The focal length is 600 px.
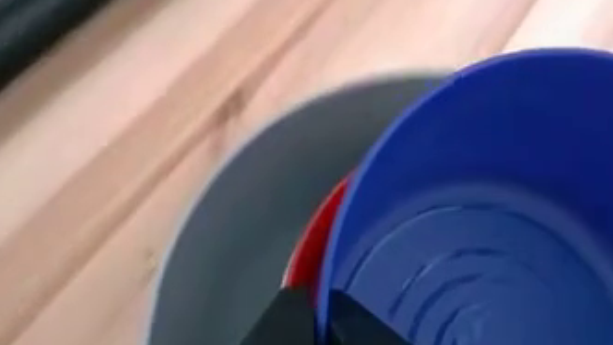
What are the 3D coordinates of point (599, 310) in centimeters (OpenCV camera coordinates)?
(6.9, 3.3, 14.6)

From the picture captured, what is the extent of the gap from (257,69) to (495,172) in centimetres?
12.1

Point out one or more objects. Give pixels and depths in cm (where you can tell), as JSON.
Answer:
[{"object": "dark blue bowl", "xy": [551, 249], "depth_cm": 14.7}, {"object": "red bowl", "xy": [309, 249]}]

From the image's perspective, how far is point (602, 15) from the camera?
289 mm

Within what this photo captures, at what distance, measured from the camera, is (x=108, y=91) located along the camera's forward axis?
0.22 metres

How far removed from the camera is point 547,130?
0.14 m

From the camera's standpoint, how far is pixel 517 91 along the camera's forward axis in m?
0.13

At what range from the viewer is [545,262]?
146 mm

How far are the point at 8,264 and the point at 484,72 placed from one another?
0.15m

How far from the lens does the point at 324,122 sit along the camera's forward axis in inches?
6.87

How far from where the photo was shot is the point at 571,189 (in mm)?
146

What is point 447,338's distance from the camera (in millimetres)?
136

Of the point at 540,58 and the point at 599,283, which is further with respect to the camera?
the point at 599,283

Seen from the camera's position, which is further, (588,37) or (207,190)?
(588,37)

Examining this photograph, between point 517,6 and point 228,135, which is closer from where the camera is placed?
point 228,135

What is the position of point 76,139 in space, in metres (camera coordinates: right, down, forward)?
(-0.082, -0.012, 0.208)

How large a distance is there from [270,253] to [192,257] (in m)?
0.02

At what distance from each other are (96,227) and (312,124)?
0.265 feet
